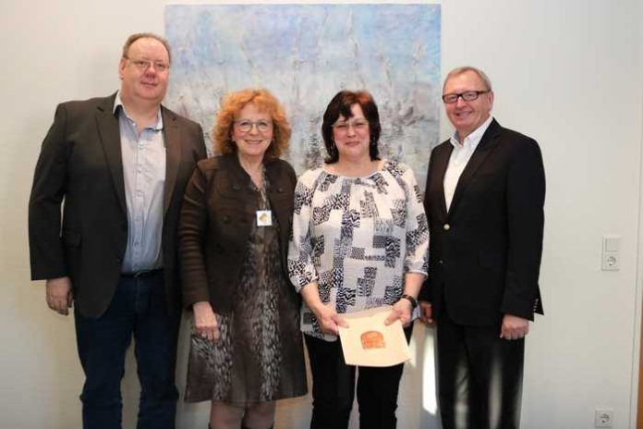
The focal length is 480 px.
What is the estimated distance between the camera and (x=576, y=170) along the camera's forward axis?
2.29 m

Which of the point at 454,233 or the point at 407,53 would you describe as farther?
the point at 407,53

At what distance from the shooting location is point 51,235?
1852 mm

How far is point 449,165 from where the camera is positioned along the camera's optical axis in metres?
1.96

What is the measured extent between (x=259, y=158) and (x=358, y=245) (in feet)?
1.72

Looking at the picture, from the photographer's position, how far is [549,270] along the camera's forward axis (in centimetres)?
234

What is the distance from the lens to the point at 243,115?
1.83 m

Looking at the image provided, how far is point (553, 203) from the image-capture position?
7.58ft

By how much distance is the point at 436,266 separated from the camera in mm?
1903

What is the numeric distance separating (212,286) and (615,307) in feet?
6.33

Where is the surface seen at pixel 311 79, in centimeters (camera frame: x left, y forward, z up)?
(5, 227, 64)

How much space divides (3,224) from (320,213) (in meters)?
1.64

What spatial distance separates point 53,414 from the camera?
2.43 meters

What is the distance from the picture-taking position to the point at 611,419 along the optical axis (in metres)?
2.39

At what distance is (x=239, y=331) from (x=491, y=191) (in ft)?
3.54

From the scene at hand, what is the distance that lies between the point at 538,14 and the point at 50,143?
2.19 meters

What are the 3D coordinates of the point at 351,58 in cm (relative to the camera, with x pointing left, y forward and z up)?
(-14, 226, 73)

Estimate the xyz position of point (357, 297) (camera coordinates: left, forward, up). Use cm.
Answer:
(-13, 176, -30)

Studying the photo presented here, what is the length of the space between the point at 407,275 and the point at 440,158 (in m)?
0.52

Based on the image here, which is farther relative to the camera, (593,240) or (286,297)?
(593,240)
